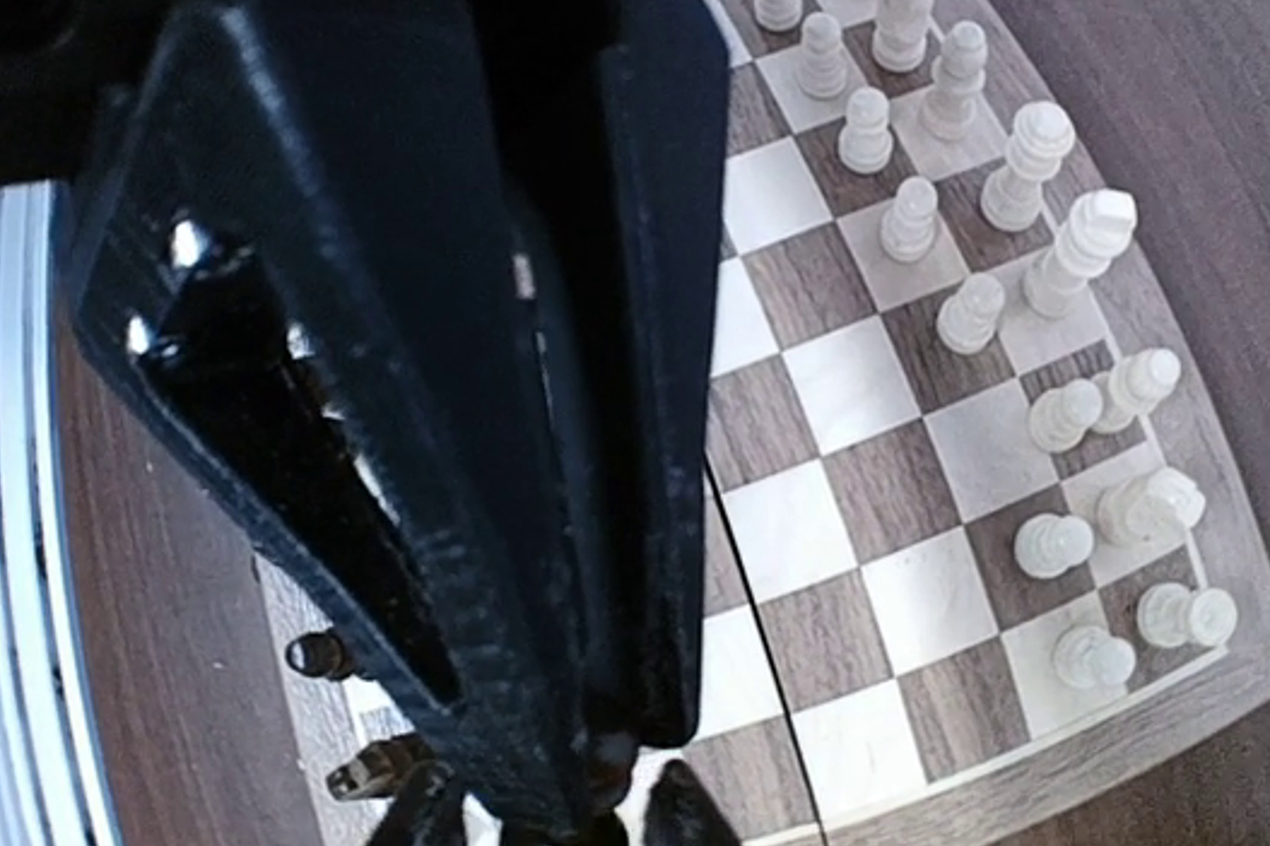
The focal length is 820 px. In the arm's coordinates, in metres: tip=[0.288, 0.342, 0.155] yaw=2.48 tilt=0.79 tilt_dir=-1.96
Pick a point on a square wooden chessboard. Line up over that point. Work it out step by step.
Square wooden chessboard: at (890, 724)
Where the gripper would land: (553, 795)
Offset right in the picture ≈ 0.057 m
Offset up in the picture ≈ -0.008 m (measured parallel to the ground, though from here the point appears above the landing spot)
Picture right, in the arm's axes = (cos(yaw), sin(yaw)) = (cos(2.48), sin(2.48)) = (-0.789, 0.614)
Picture up, in the arm's axes = (-sin(yaw), cos(yaw)) = (-0.614, -0.789)
Move = offset right × picture right + offset up × picture up = 0.057 × (-0.789, 0.614) + (-0.008) × (-0.614, -0.789) = (-0.040, 0.041) m
Target = tip + move = (0.288, 0.342) + (-0.040, 0.041) = (0.248, 0.383) m
Length of the move = √((-0.040)² + 0.041²) = 0.057 m
Lined up before the move (within 0.02 m)? 0.057 ≥ 0.02, so no
